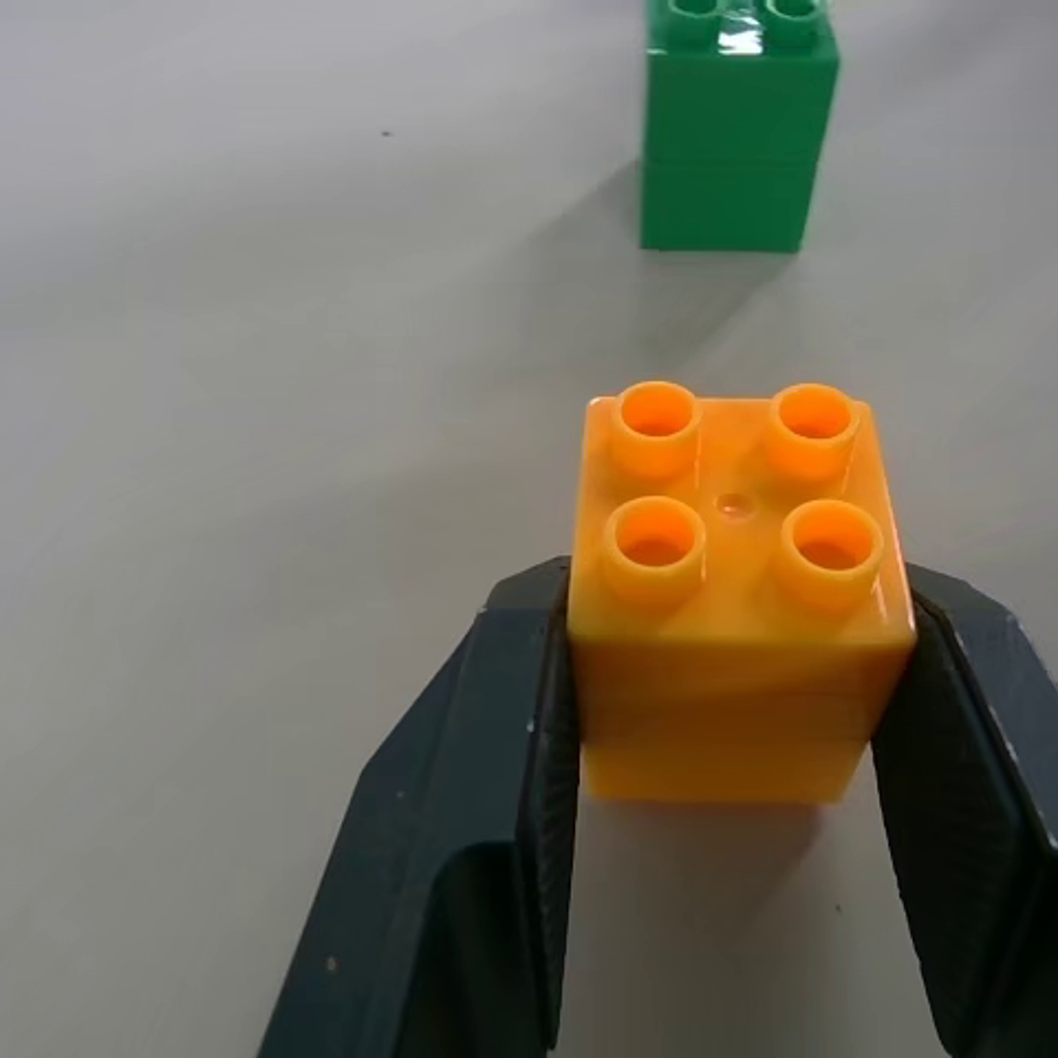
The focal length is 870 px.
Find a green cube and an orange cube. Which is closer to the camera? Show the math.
Green cube: pixel (739, 122), depth: about 15.6 cm
Orange cube: pixel (739, 594), depth: about 8.0 cm
Compare the depths: 8.0 < 15.6
Closer to the camera: orange cube
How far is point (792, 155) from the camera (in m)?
0.160
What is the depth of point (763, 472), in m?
0.090
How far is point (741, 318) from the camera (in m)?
0.167
